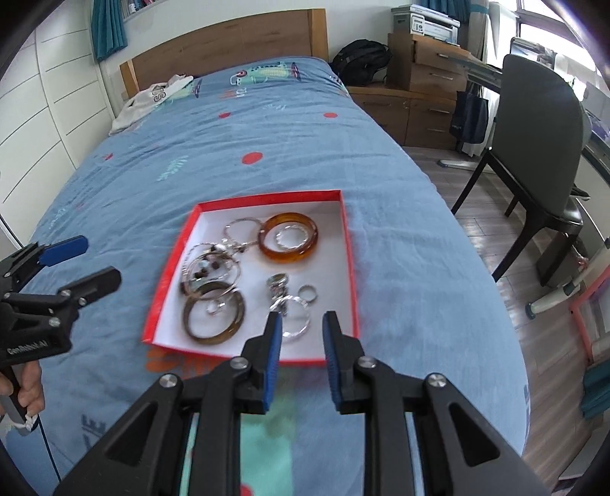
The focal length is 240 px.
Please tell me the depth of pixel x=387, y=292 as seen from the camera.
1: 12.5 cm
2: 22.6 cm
2: 22.6 cm
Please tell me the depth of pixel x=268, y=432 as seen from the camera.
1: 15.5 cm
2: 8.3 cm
1: 15.5 cm
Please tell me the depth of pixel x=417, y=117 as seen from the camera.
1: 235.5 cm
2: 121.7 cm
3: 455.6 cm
2: 121.7 cm
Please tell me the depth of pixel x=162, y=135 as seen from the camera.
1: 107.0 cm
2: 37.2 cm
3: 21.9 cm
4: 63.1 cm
4: 63.1 cm
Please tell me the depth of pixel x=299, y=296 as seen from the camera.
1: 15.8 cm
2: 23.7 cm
2: 23.7 cm
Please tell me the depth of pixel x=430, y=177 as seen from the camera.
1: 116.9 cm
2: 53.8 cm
1: 116.9 cm
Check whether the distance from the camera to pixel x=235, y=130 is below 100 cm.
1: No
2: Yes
2: Yes
